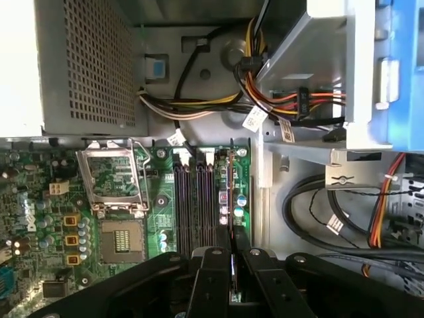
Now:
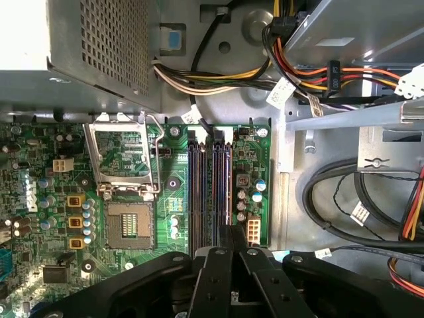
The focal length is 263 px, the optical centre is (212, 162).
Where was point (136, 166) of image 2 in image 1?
[126, 186]
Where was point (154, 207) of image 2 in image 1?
[145, 223]
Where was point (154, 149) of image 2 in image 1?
[142, 171]
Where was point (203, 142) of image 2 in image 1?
[186, 164]
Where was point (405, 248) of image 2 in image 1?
[375, 254]
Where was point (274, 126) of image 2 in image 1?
[253, 145]
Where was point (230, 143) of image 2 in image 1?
[211, 164]
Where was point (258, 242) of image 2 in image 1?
hidden
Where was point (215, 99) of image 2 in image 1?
[198, 121]
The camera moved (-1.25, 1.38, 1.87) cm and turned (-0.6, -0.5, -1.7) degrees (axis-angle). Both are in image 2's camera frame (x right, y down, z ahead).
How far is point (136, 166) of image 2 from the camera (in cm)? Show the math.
Same point in image 1: (126, 186)
Lens distortion: small
Corrected for the turn = (126, 186) rotated by (0.6, 0.5, 1.7) degrees = (128, 181)
Shift in y = 181 - 166 = 15 px
Pixels from centre = 181 - 162 = 19 px
Depth = (focal length * move down - pixels from centre * move ahead) / shift = (263 * 1.38 - 19 * 1.87) / 15 = (362.94 - 35.53) / 15 = 327.41 / 15 = 21.8 cm
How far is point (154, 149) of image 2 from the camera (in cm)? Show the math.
Same point in image 1: (142, 171)
Lens distortion: small
Corrected for the turn = (142, 171) rotated by (0.6, 0.5, 1.7) degrees = (144, 166)
Shift in y = 166 - 149 = 17 px
Pixels from centre = 166 - 162 = 4 px
Depth = (focal length * move down - pixels from centre * move ahead) / shift = (263 * 1.38 - 4 * 1.87) / 17 = (362.94 - 7.48) / 17 = 355.46 / 17 = 20.9 cm
